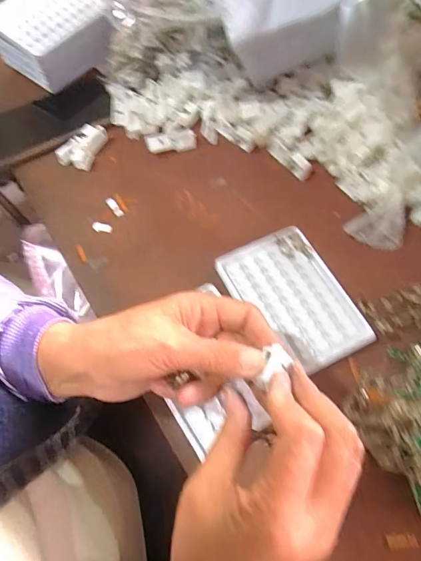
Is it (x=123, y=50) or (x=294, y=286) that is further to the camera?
(x=123, y=50)

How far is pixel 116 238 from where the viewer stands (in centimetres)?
40.7

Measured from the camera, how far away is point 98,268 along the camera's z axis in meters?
0.39

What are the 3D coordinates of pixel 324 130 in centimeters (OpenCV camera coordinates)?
(13.1, -17.2, 43.9)

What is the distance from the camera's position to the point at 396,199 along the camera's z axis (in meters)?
0.39

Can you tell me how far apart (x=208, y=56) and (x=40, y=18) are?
0.21 m

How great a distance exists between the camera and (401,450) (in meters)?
0.30

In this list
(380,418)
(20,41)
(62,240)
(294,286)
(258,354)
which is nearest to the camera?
(258,354)

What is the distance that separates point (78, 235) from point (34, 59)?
0.23 m

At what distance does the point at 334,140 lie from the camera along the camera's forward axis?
17.07 inches

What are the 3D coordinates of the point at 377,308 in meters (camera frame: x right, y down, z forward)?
(0.158, 0.027, 0.361)

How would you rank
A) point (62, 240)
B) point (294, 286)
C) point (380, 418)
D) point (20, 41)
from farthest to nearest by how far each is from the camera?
point (20, 41) → point (62, 240) → point (294, 286) → point (380, 418)

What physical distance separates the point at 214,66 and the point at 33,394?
44.9 centimetres

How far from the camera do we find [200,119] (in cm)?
46.4

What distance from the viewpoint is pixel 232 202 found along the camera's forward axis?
42.5 centimetres

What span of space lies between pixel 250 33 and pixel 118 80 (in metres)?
0.17

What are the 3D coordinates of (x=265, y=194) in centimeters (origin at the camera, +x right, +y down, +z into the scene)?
(6.2, -9.7, 43.1)

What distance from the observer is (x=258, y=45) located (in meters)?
0.43

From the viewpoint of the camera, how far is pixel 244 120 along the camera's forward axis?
1.504ft

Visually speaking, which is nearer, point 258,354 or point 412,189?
point 258,354

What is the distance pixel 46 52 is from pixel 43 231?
0.46m

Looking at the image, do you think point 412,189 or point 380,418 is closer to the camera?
point 380,418

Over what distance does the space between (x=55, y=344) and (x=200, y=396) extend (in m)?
0.10
